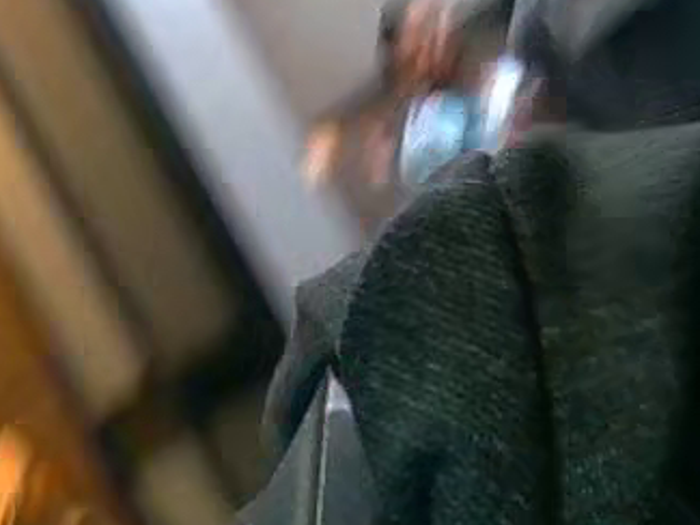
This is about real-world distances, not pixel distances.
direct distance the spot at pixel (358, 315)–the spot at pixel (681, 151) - 41 mm.
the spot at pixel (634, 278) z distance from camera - 73 mm.
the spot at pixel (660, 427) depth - 64 mm.
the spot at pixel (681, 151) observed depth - 92 mm.
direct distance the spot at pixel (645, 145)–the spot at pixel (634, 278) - 28 mm.
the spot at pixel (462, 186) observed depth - 80 mm.
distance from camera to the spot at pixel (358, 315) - 77 mm.
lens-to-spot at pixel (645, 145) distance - 95 mm.
